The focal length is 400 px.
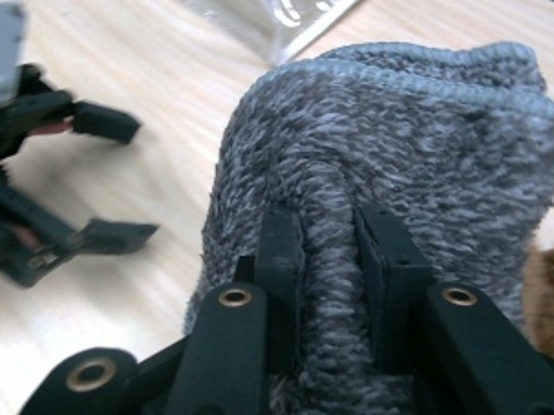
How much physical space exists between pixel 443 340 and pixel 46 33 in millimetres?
394

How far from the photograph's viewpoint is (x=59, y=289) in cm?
23.9

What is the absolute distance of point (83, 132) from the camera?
0.27m

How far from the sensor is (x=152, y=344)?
22.3cm

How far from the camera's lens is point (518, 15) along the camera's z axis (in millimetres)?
336

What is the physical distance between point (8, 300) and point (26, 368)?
4.3 centimetres

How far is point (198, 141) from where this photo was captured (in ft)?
0.93

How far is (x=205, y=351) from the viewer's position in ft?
0.19

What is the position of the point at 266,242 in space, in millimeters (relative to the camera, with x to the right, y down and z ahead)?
(-2, 7, 85)

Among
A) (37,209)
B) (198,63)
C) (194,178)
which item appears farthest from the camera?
(198,63)

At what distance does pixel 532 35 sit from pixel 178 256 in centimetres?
33.5

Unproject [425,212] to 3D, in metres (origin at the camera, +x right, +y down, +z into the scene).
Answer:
(0.041, 0.001, 0.107)

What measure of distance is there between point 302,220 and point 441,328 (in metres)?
0.05

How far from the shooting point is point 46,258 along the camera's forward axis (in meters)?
0.19

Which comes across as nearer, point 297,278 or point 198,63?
point 297,278

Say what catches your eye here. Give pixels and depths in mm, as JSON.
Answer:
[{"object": "grey knitted woollen cloth", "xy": [414, 145], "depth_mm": 107}]

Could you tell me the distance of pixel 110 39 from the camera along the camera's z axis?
1.101 feet

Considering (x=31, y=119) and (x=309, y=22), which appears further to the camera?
(x=309, y=22)
